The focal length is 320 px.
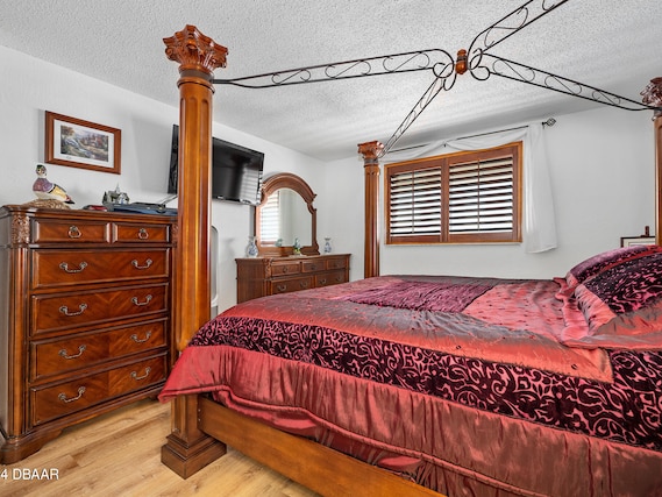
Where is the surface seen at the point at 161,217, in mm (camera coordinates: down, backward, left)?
(-225, -2330, 1210)

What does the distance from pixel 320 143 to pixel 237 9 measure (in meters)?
2.47

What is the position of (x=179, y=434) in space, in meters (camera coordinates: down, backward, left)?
(0.93, -1.62, 0.75)

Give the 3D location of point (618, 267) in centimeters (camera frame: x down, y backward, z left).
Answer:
(9, -154, -140)

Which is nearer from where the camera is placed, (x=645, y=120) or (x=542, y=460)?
(x=542, y=460)

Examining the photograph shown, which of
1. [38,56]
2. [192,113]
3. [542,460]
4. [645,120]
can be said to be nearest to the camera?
[542,460]

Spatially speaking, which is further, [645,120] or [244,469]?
[645,120]

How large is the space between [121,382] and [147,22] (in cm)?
227

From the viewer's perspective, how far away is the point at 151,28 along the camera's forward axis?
2.02m

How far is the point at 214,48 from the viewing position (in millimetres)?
1554

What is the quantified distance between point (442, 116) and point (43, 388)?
152 inches

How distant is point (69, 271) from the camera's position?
1.95 meters

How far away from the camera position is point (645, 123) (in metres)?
2.98

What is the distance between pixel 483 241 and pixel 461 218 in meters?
0.39

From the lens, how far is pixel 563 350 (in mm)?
898

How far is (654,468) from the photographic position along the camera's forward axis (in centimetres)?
74

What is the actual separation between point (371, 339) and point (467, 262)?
3.18 m

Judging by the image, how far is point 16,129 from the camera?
2.23 meters

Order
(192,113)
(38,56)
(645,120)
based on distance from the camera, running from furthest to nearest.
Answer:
(645,120)
(38,56)
(192,113)

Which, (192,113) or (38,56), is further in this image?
(38,56)

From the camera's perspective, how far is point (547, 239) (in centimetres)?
336

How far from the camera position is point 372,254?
326 cm

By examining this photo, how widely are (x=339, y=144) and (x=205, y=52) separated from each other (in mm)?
2945
